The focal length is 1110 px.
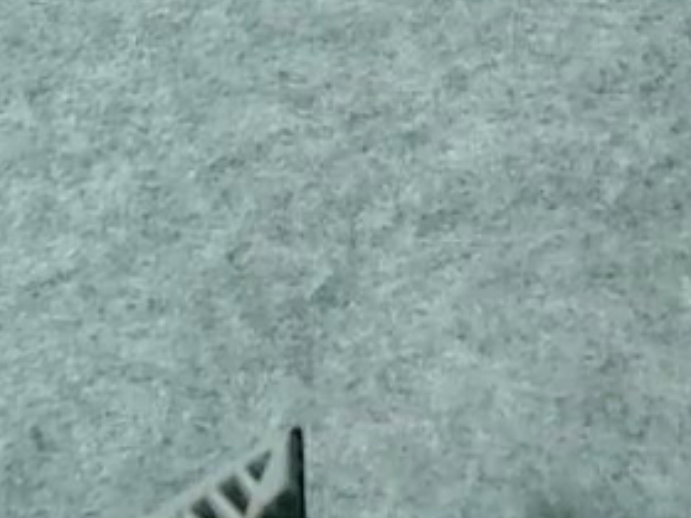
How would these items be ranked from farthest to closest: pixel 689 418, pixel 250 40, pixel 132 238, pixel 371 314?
pixel 250 40 > pixel 132 238 > pixel 371 314 > pixel 689 418

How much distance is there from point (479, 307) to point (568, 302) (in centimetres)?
1.7

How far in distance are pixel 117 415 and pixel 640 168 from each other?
11.7 cm

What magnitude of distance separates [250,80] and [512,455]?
0.381 ft

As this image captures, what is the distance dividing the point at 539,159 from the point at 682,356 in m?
0.056

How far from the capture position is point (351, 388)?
21.3 centimetres

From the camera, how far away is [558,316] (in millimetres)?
212

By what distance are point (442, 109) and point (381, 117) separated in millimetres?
14

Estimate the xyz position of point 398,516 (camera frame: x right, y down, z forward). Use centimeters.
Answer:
(0.9, 4.6, 19.7)

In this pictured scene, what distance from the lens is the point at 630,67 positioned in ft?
0.799

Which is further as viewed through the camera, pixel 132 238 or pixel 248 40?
pixel 248 40

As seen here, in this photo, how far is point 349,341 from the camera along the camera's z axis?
21.9 cm

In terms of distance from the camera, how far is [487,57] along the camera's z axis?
0.834ft

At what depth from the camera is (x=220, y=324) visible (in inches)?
8.97

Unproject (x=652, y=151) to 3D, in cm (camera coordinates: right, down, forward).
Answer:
(6.4, -2.2, 22.9)

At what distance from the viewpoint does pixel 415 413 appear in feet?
0.678

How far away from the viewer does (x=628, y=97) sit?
0.239 metres

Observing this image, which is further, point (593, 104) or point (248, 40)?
point (248, 40)

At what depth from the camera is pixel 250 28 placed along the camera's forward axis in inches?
10.91

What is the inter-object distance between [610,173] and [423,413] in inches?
2.58

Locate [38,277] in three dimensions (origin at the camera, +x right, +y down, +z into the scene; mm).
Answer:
(-67, 4, 247)

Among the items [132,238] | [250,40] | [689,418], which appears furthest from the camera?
[250,40]
